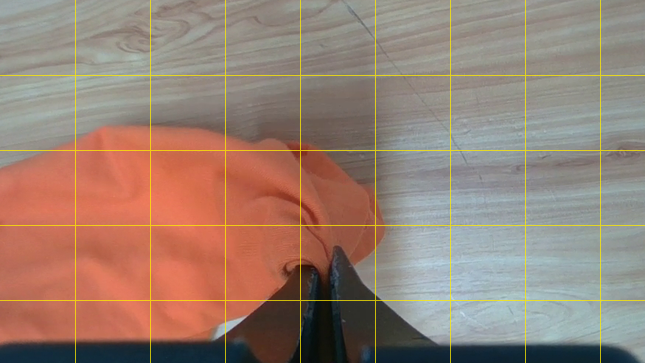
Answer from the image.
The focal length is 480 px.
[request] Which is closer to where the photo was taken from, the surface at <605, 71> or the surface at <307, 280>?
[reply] The surface at <307, 280> is closest.
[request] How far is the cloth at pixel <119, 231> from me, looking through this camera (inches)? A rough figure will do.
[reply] It's roughly 11 inches from the lens.
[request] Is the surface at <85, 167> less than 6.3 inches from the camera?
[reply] No.
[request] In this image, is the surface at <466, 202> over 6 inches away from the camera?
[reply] Yes.
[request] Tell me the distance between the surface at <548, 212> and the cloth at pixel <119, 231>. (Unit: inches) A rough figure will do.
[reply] Looks like 9 inches.
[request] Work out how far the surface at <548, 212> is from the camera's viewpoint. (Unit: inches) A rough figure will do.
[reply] Around 10 inches.
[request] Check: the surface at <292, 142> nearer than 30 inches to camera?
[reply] Yes.
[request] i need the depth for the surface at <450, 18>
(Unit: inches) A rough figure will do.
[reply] Depth: 10 inches.
